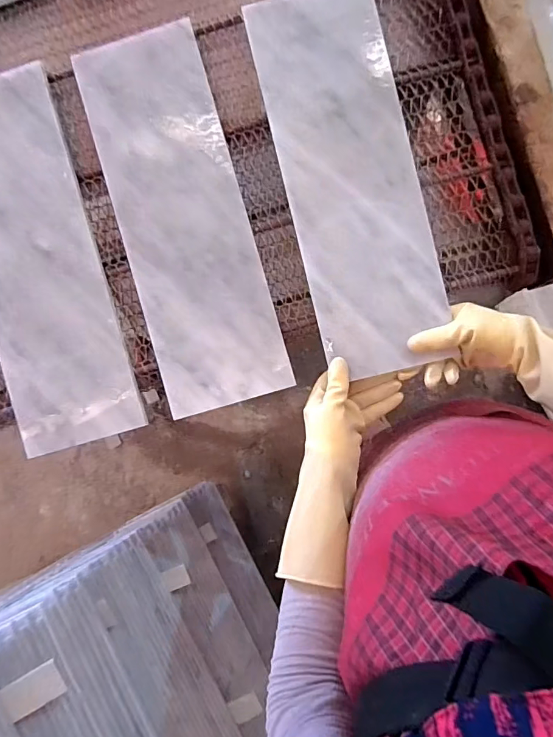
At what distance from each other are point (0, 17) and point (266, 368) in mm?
586

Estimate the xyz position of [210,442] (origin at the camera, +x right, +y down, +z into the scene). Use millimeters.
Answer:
(-196, 227, 1348)

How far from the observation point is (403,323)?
0.51m

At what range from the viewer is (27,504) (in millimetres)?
1439

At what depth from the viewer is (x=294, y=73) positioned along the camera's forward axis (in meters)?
0.53

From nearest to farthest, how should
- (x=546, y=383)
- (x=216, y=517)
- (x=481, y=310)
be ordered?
(x=546, y=383)
(x=481, y=310)
(x=216, y=517)

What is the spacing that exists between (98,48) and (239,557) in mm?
1007

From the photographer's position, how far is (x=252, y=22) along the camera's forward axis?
53.9cm

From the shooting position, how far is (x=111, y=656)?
63.3cm

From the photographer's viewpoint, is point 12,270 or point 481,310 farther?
point 12,270

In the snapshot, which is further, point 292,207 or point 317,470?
point 292,207

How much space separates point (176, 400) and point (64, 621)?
346mm

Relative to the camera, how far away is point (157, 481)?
54.79 inches

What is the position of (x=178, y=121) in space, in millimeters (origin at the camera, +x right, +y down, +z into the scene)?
(-119, -306, 549)

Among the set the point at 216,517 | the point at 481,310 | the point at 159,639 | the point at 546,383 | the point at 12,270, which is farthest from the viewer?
the point at 216,517

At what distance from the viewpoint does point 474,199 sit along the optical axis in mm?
523

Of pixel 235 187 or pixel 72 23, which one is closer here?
pixel 235 187

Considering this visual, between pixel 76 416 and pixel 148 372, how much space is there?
0.330ft

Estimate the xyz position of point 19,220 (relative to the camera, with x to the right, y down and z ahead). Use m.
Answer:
(-0.322, -0.188, 0.574)

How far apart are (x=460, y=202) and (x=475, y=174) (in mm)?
38

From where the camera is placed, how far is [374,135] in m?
0.52

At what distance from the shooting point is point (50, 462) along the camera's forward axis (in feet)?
4.64

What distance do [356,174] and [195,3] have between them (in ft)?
1.04
